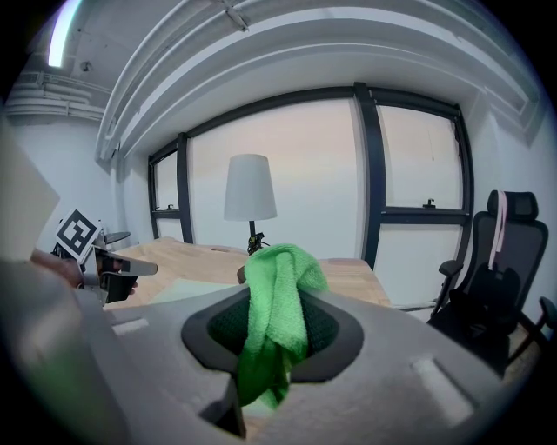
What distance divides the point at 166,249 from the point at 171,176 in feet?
3.849

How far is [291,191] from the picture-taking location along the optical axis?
2.844 feet

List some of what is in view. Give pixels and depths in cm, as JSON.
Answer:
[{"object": "cloth", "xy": [274, 300], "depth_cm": 7.9}]

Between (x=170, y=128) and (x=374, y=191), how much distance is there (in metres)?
1.741

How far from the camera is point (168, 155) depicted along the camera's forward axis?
123.9 cm

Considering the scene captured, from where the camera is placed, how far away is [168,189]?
1368 millimetres

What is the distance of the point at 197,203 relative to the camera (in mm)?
1205

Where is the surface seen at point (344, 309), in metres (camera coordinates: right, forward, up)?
(0.036, 0.057, -0.047)

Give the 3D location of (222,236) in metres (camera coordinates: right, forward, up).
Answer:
(-0.495, 1.154, -0.150)

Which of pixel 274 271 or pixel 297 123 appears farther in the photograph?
pixel 297 123

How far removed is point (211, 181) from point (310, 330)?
4.133ft

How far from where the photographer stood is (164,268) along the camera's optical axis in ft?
1.417

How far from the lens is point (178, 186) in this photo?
1.167 meters

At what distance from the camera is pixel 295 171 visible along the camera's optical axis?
2.745 ft

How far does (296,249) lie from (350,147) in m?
0.882

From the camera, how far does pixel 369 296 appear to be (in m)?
0.274

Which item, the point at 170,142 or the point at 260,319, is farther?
the point at 170,142

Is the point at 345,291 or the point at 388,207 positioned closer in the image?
the point at 345,291
